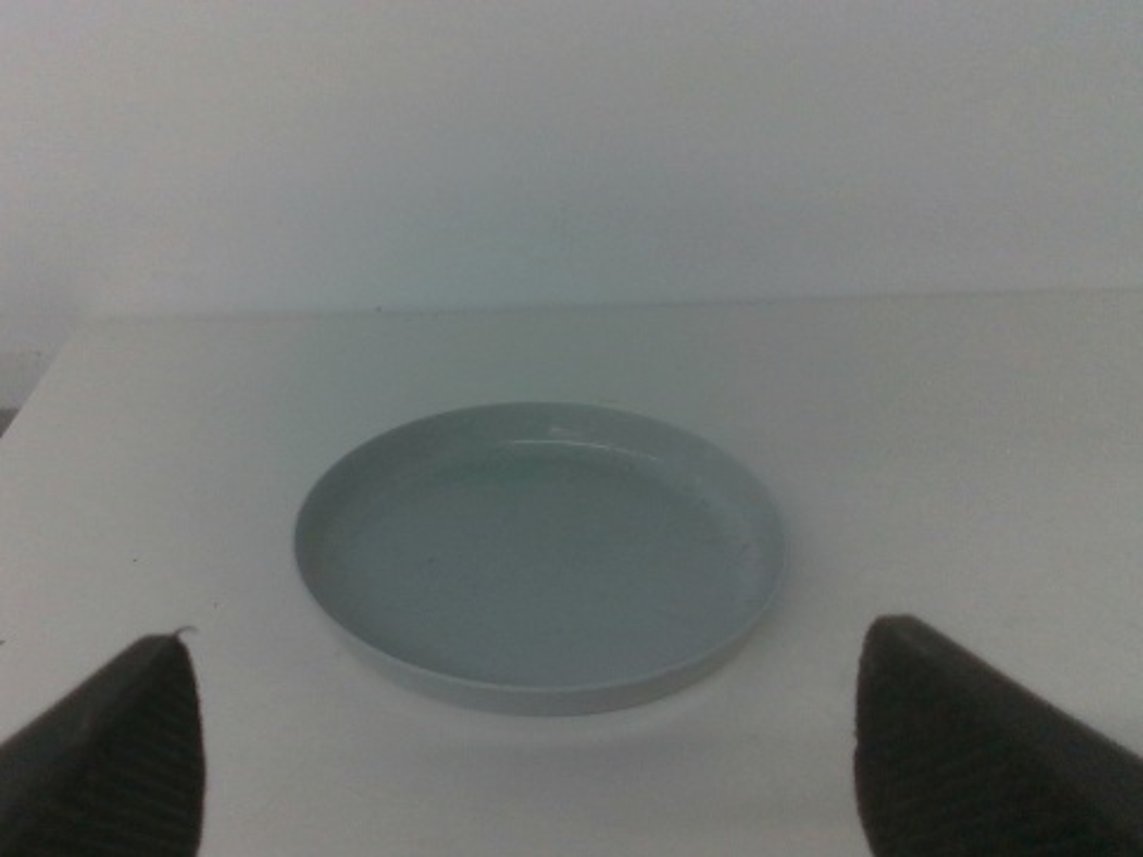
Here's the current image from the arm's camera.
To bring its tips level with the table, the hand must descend 6.6 inches.
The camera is 10.0 inches above the table.
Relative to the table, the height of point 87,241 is 2.0 inches.
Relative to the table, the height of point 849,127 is 3.9 inches.
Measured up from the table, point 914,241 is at 1.2 inches.
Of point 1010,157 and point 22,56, point 22,56 is higher.
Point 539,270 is 0.9 inches above the table.
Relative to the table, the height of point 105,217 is 2.5 inches.
